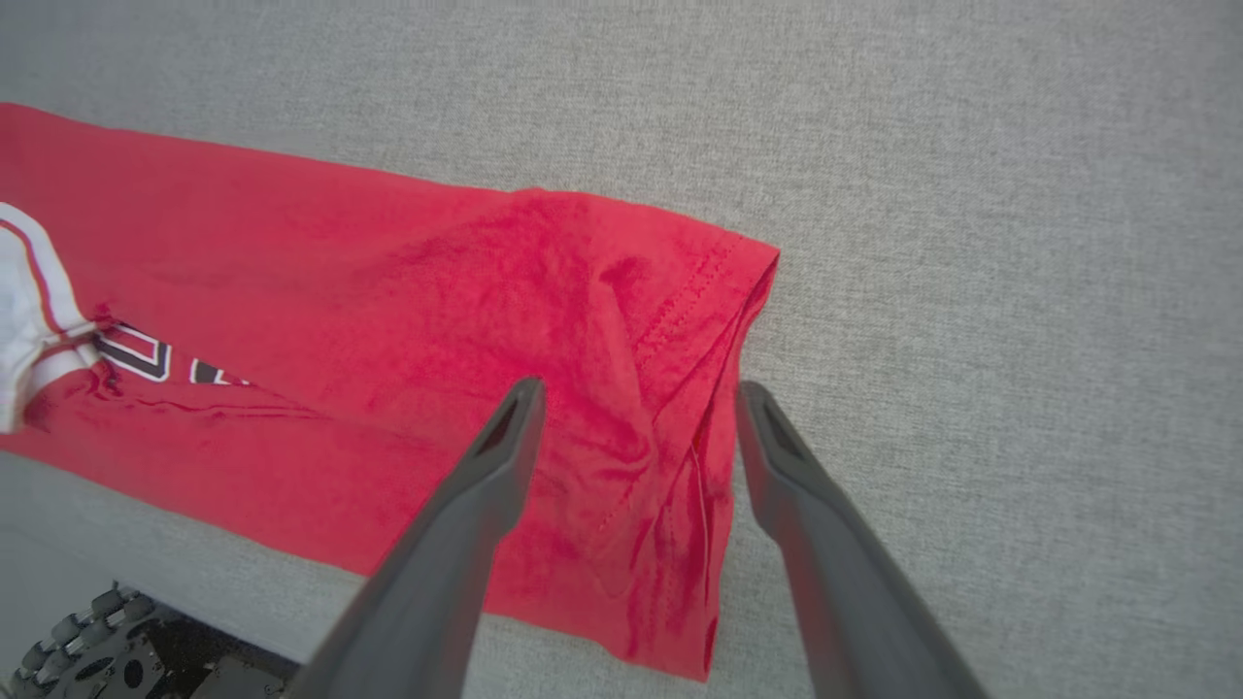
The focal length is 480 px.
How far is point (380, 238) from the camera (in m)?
0.181
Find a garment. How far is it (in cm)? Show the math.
Pixel: (387, 292)
Endpoints: (326, 563), (390, 173)
Span in pixels = √((390 − 326)² + (563 − 173)²) = 395 px
Real span ≈ 15.3 cm
Depth = focal length × real span ÷ span in pixels = 480 × 15.3 ÷ 395 = 18.6 cm
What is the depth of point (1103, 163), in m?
0.148
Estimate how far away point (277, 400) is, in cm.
18.7
